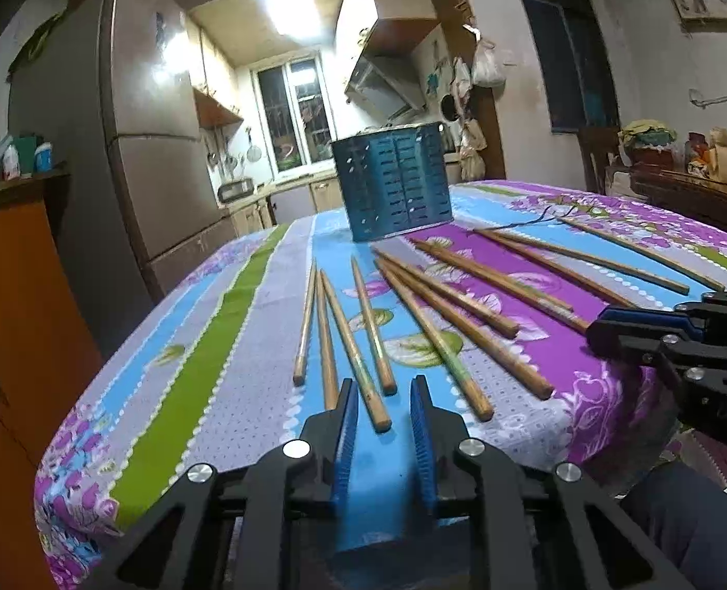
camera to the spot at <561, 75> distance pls 1254 mm, roughly.
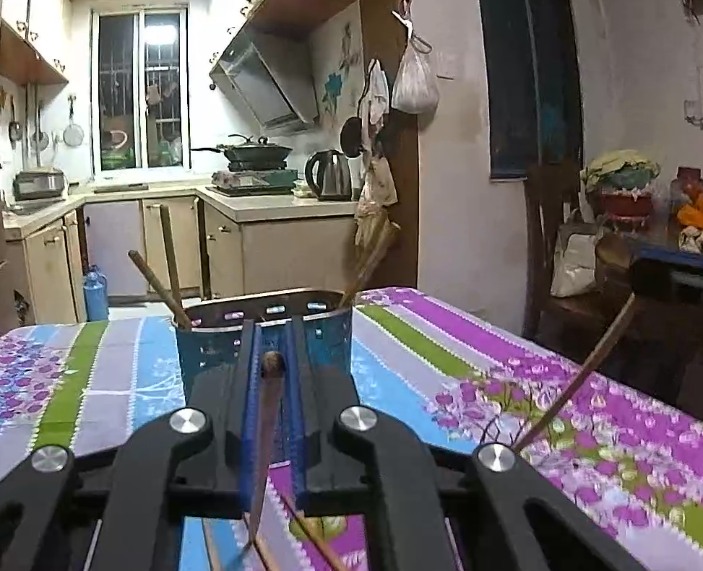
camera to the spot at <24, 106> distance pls 2333 mm, roughly.
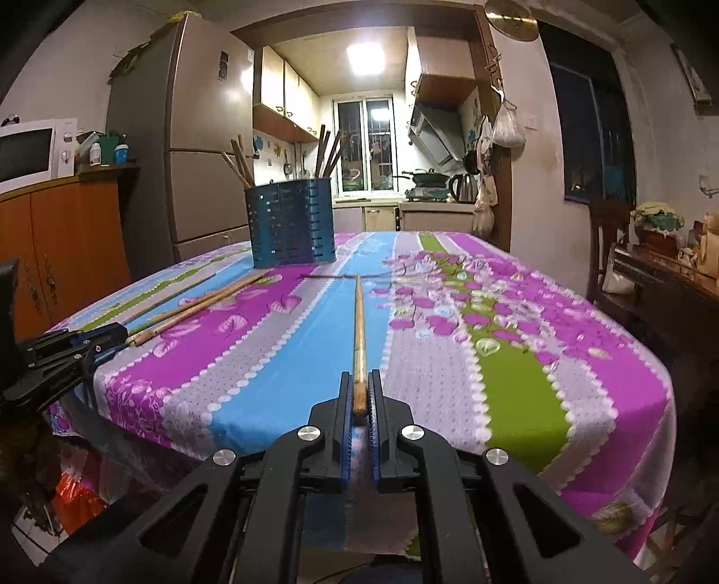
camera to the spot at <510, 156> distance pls 1095 mm, roughly.
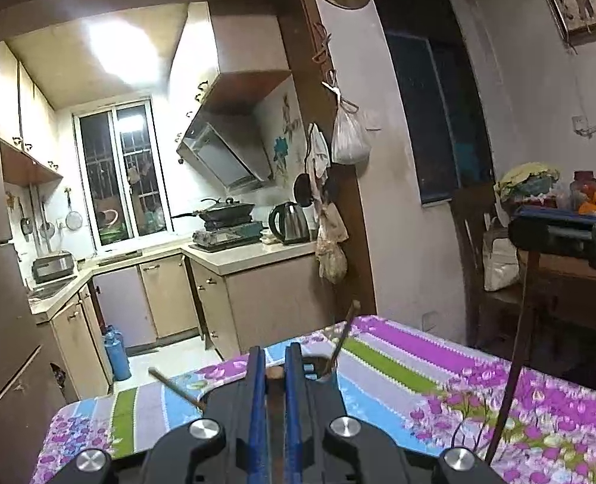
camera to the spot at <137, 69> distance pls 2567 mm, roughly.
